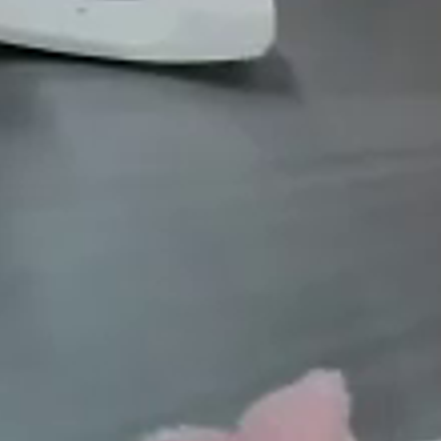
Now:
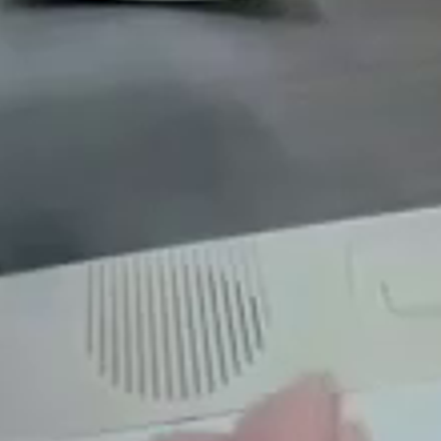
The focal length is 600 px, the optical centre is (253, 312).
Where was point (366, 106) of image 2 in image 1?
[342, 208]
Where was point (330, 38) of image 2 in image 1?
[304, 112]
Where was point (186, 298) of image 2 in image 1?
out of view
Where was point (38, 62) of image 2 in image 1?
out of view
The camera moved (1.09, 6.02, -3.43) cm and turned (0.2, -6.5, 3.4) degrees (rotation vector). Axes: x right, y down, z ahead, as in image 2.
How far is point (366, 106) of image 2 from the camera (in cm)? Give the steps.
Match in image 1: (342, 208)
Lens distortion: too large to triangulate
Depth by eye ≈ 31.7 cm
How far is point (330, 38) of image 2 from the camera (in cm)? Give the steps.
Match in image 1: (304, 112)
Lens distortion: too large to triangulate
Depth by eye ≈ 35.6 cm
